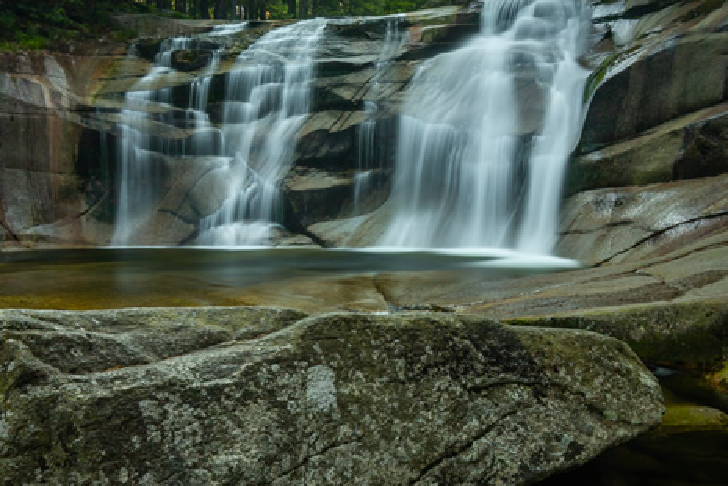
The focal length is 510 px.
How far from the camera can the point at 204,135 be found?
52.3 ft

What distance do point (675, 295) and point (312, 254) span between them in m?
8.01

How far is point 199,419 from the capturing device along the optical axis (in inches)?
69.4

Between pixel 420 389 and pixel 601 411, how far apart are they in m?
0.98

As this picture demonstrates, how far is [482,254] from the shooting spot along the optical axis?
10836mm

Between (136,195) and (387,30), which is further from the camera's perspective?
(387,30)

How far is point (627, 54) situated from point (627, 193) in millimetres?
3930

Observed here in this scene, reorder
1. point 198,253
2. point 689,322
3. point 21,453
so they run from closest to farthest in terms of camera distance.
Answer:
1. point 21,453
2. point 689,322
3. point 198,253

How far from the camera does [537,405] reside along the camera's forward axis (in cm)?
243

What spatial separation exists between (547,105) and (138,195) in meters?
11.6

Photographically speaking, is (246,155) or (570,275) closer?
(570,275)

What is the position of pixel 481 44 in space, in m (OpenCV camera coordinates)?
(3.78, -6.47, 16.68)

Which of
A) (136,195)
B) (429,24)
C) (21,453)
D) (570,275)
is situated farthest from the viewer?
(429,24)

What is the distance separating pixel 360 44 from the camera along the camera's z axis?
17923mm

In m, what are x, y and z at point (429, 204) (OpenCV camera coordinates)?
(1.69, -1.03, 13.52)

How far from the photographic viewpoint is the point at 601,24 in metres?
15.8

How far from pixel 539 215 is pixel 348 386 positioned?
384 inches

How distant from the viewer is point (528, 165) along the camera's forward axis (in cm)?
1200

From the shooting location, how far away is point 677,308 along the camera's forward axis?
403 centimetres

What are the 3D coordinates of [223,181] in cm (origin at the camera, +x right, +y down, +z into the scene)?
(-436, -192, 1530)

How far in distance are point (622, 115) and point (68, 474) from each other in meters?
11.3

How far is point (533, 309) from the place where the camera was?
4.81m

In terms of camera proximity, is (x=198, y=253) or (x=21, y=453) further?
(x=198, y=253)
